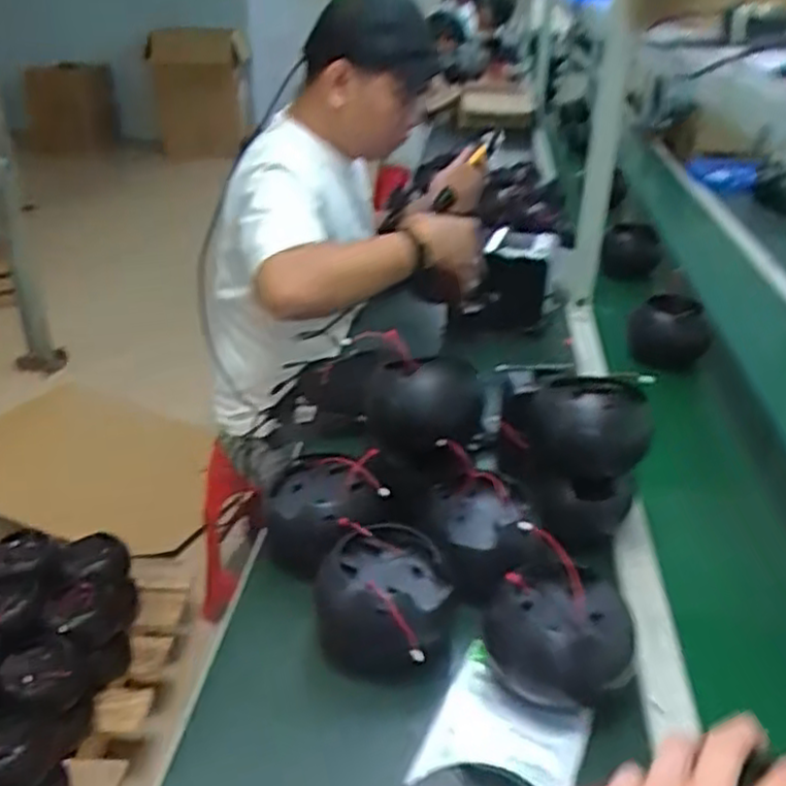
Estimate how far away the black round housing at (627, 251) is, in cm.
153.5
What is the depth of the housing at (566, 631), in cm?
67.5
